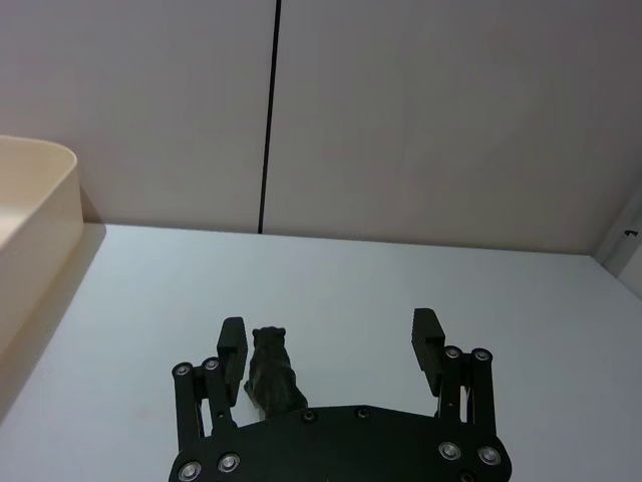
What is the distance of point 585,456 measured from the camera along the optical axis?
268 mm

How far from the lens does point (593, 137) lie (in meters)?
0.397

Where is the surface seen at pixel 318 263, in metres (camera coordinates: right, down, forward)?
(-0.001, 0.022, 0.400)

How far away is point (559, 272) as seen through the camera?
0.452 meters

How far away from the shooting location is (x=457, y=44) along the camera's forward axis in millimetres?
326

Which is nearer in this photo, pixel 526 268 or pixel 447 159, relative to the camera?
pixel 447 159

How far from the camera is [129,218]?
40.9 cm

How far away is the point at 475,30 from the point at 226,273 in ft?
0.977

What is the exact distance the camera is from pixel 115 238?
1.234 ft

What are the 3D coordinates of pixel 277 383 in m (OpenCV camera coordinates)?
(-0.023, 0.075, 0.210)

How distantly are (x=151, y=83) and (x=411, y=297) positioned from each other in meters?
0.300

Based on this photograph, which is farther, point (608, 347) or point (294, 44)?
point (608, 347)

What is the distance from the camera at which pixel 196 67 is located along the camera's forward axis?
326 mm

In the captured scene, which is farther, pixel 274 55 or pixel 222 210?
pixel 222 210

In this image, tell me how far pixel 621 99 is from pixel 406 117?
0.693 feet

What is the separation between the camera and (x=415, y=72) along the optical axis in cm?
33.8

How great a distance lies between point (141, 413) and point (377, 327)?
189 millimetres
